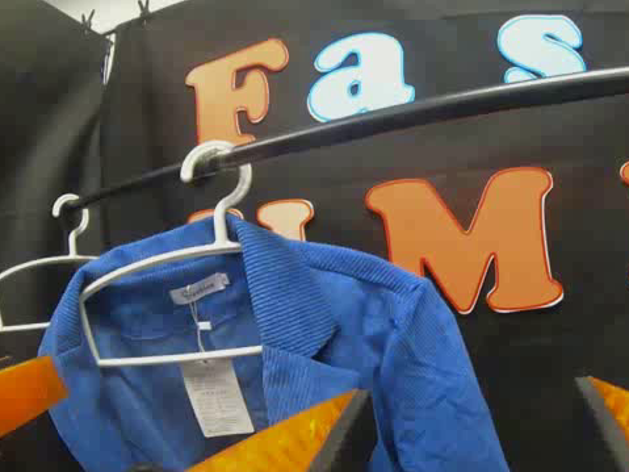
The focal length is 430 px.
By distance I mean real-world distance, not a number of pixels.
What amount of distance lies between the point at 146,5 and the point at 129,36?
0.123m

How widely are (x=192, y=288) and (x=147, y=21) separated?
1.029 metres

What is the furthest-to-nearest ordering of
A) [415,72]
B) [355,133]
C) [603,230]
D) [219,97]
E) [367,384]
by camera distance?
1. [219,97]
2. [415,72]
3. [603,230]
4. [367,384]
5. [355,133]

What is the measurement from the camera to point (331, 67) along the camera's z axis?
34.69 inches

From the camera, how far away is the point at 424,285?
36.3cm

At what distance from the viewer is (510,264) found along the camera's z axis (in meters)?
0.743

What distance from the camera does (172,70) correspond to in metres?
0.995

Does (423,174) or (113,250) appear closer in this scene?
(113,250)

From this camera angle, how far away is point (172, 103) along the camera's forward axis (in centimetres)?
98.9

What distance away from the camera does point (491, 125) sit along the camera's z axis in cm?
76.8

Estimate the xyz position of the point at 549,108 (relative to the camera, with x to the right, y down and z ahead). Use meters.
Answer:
(0.472, -0.303, 0.733)

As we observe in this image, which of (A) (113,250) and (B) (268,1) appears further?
(B) (268,1)

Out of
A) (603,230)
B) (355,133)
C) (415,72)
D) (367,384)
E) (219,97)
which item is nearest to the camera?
(355,133)

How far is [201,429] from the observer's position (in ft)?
1.138

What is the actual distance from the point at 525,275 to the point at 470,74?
497 millimetres

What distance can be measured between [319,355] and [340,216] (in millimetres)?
536

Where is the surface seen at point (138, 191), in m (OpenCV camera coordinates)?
(-0.194, -0.048, 0.423)

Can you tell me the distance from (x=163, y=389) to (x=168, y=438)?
0.054 m

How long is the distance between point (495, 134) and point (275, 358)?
686mm

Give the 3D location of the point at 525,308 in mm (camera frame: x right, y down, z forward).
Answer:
(400, 168, 734)

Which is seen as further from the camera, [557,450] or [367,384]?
[557,450]

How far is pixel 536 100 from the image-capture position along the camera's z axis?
20.6 centimetres

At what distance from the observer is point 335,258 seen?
35.8 centimetres
